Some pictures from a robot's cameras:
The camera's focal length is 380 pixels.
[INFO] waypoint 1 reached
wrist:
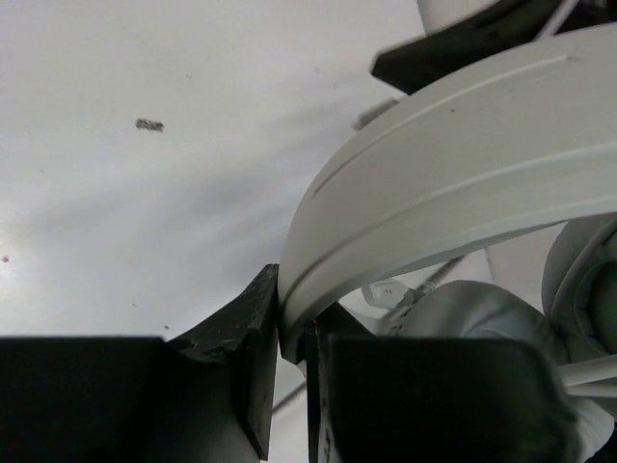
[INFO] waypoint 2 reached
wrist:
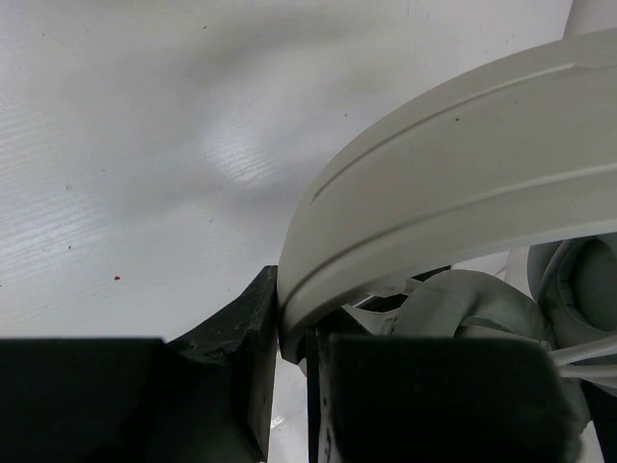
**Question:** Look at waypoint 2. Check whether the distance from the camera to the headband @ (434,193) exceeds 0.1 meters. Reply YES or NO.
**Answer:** NO

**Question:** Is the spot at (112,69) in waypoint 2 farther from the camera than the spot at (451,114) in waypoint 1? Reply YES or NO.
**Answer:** YES

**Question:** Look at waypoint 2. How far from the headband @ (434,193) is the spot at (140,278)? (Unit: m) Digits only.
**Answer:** 0.290

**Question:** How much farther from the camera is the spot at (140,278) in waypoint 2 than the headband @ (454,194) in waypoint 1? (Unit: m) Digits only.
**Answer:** 0.238

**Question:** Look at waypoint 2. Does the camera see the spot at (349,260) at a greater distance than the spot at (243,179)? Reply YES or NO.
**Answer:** NO

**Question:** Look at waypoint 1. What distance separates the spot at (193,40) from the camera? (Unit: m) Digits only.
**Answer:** 0.444

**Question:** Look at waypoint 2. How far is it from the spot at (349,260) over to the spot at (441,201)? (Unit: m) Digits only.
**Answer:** 0.023

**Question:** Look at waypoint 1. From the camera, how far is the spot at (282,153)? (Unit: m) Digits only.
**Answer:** 0.515

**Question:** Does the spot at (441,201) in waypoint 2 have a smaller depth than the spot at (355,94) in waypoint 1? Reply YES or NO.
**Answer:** YES

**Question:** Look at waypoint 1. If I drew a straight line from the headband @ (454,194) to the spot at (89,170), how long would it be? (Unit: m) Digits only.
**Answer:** 0.401

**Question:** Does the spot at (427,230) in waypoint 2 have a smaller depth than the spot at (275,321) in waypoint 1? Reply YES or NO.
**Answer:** YES

